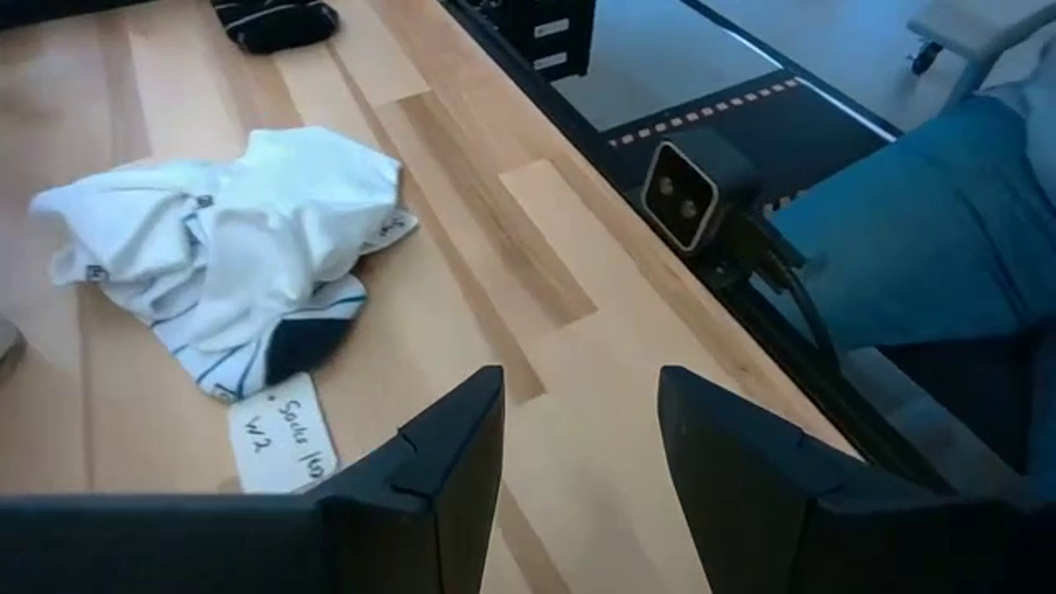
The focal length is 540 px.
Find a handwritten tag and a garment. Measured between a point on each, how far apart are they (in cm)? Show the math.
Handwritten tag: at (281, 436), depth ≈ 21.7 cm
Garment: at (218, 246), depth ≈ 22.5 cm
Difference in the image plane ≈ 8.4 cm
Depth difference = 22.5 - 21.7 = 0.8 cm
Straight-line distance = √(difference in the image plane² + depth difference²) = √(8.4² + 0.8²) = 8.4 cm
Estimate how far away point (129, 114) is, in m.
0.35
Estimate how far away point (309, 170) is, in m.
0.28
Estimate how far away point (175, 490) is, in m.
0.20
